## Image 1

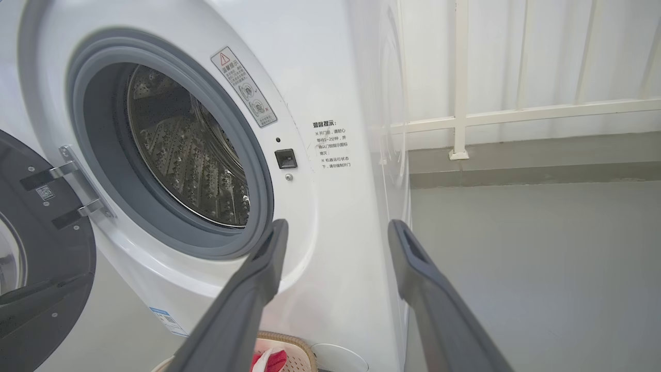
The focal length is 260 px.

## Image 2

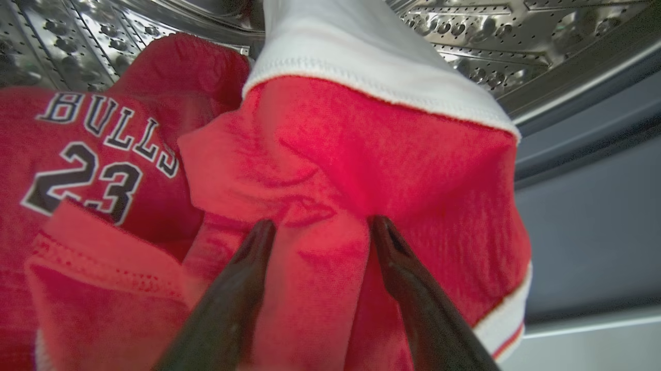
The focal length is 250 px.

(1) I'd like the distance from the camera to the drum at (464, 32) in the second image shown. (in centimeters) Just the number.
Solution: 25.0
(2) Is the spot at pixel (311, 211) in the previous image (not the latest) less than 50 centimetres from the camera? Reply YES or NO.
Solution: YES
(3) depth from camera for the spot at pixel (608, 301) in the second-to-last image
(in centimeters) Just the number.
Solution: 49.0
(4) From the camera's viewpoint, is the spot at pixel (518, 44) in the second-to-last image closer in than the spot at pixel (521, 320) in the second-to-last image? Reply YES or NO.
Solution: NO
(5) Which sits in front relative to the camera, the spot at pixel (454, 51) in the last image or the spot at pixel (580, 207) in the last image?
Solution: spot at pixel (580, 207) in the last image
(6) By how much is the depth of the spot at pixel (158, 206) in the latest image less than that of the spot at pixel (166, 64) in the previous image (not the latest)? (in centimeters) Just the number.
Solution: 15.2
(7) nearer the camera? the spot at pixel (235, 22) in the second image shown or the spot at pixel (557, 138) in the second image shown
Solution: spot at pixel (557, 138) in the second image shown
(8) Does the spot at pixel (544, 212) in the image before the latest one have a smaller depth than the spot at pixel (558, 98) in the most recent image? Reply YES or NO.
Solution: NO
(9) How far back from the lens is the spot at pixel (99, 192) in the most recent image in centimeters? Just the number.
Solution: 9.9
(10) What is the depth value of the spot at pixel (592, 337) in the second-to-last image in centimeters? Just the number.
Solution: 44.3
